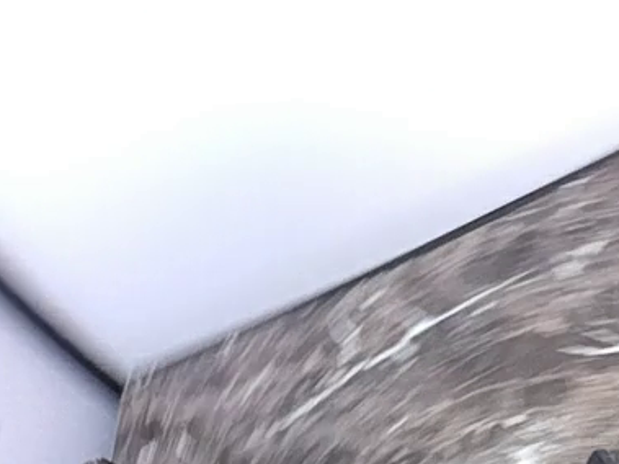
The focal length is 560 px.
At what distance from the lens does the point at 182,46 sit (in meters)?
0.448

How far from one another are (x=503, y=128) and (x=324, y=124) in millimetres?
171

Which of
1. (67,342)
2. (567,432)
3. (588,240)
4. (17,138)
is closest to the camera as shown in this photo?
(567,432)

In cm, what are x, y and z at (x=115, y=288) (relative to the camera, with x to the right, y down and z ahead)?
(-21.7, 6.4, 60.0)

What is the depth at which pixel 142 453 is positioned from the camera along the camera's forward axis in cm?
53.7

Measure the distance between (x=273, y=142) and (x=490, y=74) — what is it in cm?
20.7

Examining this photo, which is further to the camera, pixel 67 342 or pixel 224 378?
pixel 67 342

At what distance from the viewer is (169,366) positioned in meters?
0.621

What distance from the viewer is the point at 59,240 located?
1.836ft

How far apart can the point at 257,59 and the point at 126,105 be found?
4.94 inches

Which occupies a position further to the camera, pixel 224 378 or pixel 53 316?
pixel 53 316

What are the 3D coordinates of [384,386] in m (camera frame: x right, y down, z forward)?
(0.062, 0.129, 0.453)

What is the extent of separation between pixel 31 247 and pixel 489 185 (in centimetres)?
48.8

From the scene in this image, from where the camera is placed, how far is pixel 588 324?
39.0 centimetres

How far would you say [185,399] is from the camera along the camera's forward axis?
1.859 ft

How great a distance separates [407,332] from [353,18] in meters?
0.274

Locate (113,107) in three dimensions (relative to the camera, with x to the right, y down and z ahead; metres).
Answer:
(-0.178, -0.110, 0.476)

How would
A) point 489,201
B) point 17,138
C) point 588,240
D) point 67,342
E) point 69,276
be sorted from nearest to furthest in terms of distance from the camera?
point 588,240 < point 17,138 < point 489,201 < point 69,276 < point 67,342

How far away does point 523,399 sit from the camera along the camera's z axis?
377 millimetres

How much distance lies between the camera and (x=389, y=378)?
458mm

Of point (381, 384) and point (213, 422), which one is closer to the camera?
point (381, 384)

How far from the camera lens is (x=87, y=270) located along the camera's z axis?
0.584 m

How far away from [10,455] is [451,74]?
0.568 m
